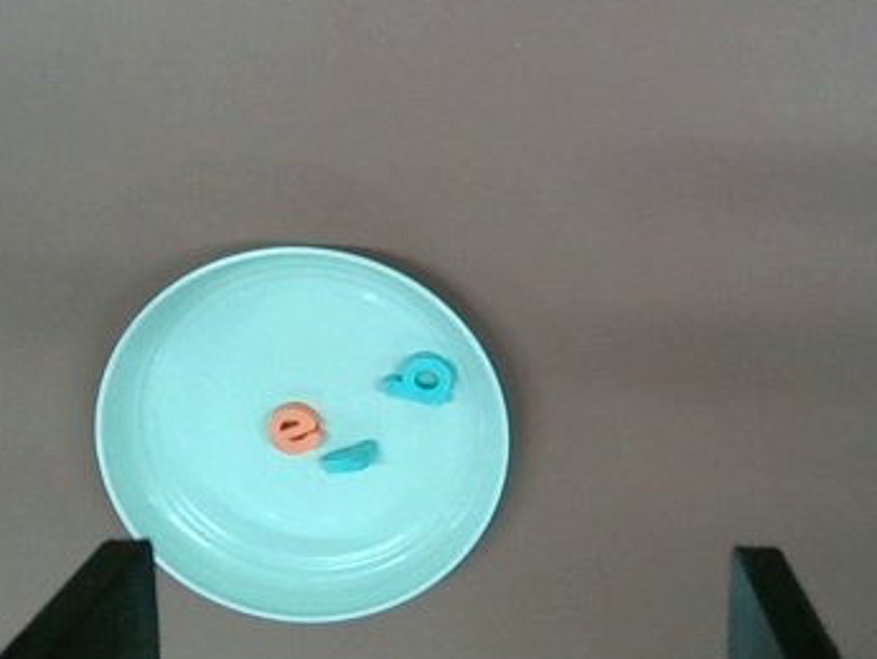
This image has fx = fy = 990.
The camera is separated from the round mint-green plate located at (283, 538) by 50.7 centimeters.
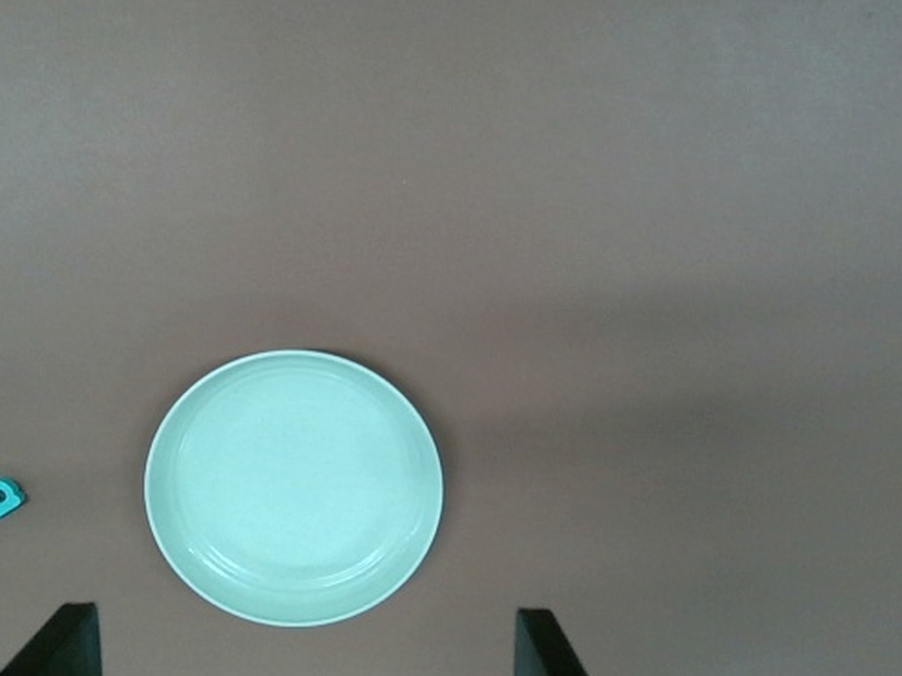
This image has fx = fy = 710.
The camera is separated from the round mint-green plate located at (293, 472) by 49.0 centimeters.
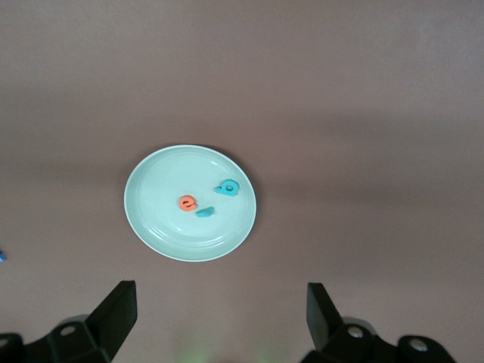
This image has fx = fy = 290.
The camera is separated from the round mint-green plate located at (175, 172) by 44.2 centimeters.
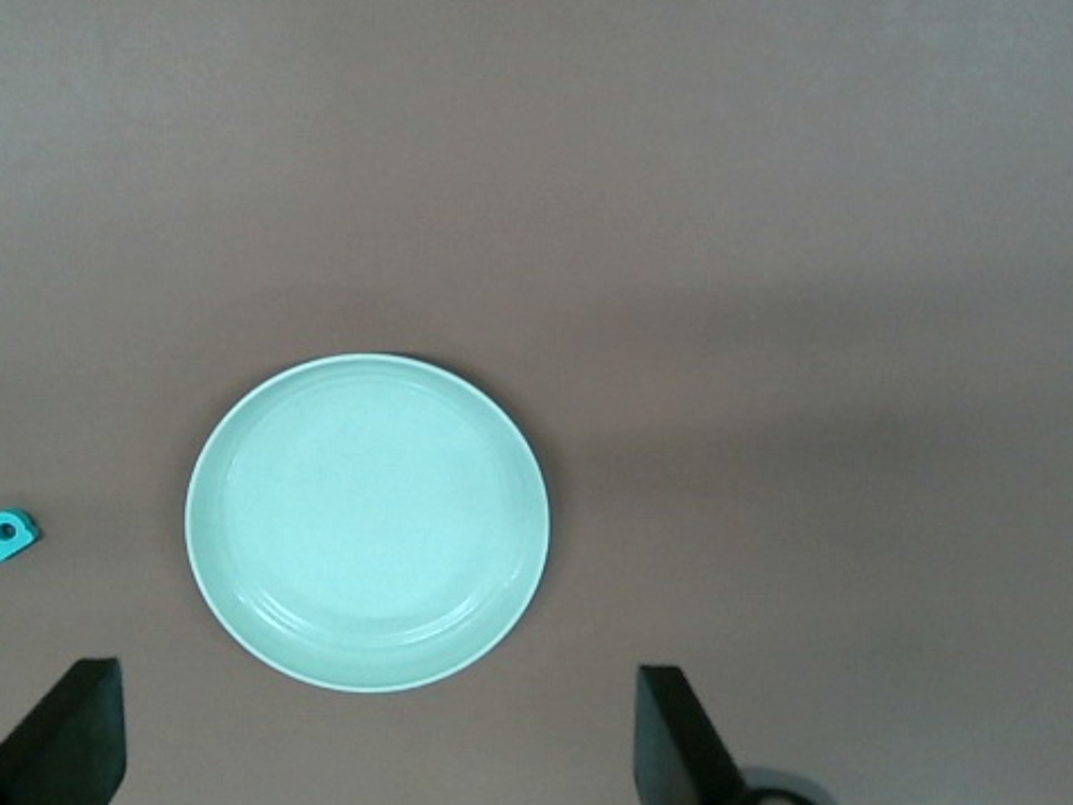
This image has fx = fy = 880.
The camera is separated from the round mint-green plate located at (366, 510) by 49.6 centimeters.
